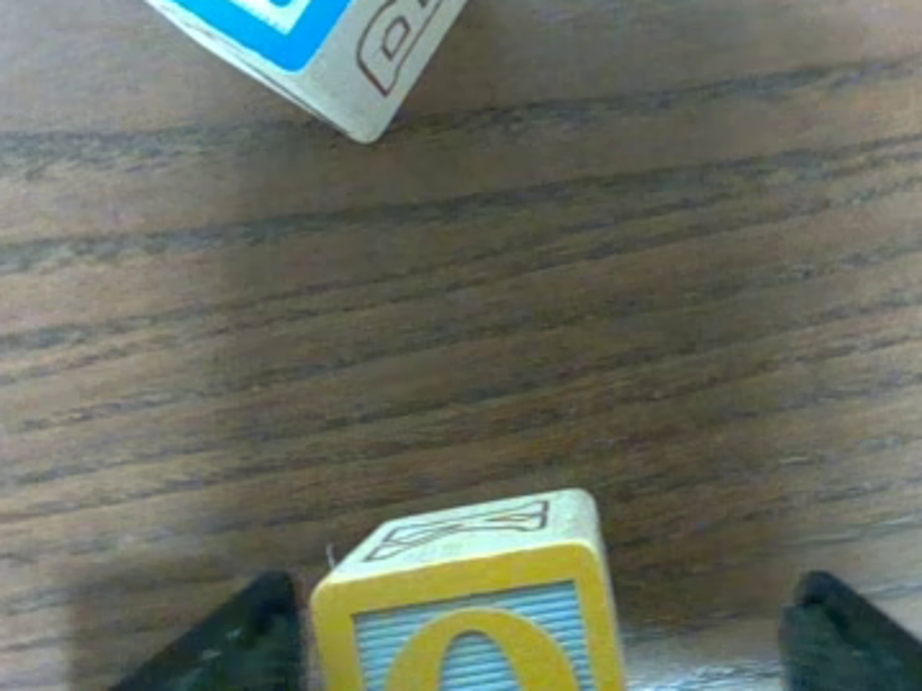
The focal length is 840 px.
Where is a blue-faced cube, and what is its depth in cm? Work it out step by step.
Position in the image: (466, 617)
Edges: (326, 684), (617, 635)
Size in the image = sqrt((617 - 326)^2 + (684 - 635)^2) = 295 px
True size: about 2.9 cm
Distance = focal length * true size / size in the image = 840 * 2.9 / 295 = 8.3 cm
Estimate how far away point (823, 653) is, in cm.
8.3
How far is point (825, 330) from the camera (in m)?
0.110
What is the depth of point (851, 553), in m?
0.110
